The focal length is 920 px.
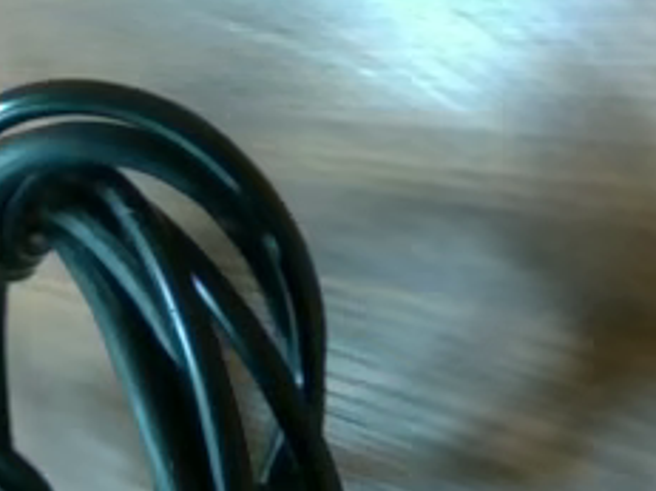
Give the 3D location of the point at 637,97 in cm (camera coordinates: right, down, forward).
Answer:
(3.3, -1.6, 10.5)

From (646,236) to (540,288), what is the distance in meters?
0.014

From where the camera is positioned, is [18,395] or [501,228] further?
[18,395]

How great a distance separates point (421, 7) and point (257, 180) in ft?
0.132

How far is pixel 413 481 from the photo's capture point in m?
0.135

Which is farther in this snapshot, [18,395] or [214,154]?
[18,395]

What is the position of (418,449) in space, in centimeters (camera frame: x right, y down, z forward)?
(1.2, 2.9, 13.3)

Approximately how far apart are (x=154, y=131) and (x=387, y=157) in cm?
4.5

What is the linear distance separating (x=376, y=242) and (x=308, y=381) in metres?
0.037

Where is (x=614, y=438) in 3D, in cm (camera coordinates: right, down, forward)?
(3.4, 2.3, 11.4)

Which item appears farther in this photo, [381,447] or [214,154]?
[381,447]

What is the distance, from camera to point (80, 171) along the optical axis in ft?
0.304

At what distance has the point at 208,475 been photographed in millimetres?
87

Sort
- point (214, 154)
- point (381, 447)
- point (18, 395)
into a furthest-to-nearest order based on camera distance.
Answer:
point (18, 395) → point (381, 447) → point (214, 154)

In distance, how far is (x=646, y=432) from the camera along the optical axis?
112 millimetres

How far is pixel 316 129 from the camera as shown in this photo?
133mm

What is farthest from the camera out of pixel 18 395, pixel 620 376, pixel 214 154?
pixel 18 395

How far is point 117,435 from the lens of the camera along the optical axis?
7.12 inches

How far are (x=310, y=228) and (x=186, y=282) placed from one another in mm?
49

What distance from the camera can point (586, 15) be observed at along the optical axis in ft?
0.349

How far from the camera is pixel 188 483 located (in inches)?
3.36

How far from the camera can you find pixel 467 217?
121mm
